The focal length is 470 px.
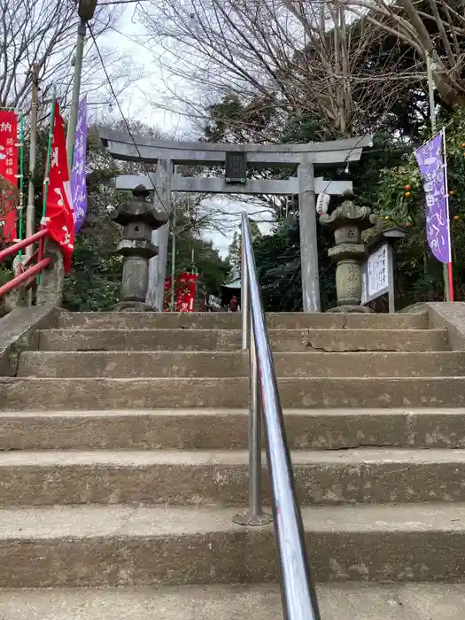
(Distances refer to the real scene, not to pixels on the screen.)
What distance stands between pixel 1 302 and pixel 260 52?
32.2 feet

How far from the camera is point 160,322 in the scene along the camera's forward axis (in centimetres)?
374

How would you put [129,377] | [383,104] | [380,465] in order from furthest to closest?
[383,104]
[129,377]
[380,465]

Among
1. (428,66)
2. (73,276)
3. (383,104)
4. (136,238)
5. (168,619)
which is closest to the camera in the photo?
(168,619)

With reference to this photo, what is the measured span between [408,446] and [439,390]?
0.49m

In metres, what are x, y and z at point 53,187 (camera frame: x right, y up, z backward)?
(-1.47, 1.01, -3.85)

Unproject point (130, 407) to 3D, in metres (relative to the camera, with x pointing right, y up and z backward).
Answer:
(-0.54, -0.52, -2.50)

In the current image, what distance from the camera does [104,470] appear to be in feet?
6.24

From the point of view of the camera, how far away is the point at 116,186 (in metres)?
8.41

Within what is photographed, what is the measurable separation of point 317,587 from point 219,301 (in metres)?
21.4

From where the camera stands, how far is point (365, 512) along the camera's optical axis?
5.96ft

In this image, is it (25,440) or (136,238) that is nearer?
(25,440)

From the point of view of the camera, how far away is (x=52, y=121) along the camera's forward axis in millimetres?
4070

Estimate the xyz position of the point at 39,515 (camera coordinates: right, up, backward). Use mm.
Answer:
(-736, -785, -1787)

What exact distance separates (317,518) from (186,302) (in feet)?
38.9

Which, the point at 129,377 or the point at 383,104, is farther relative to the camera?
the point at 383,104

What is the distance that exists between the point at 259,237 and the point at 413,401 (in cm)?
987

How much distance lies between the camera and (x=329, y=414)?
2281 millimetres

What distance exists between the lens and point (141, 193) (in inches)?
226

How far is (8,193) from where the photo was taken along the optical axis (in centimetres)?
596

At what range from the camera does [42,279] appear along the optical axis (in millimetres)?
3852

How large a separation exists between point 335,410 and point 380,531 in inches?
33.2

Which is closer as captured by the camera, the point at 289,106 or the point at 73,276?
the point at 73,276
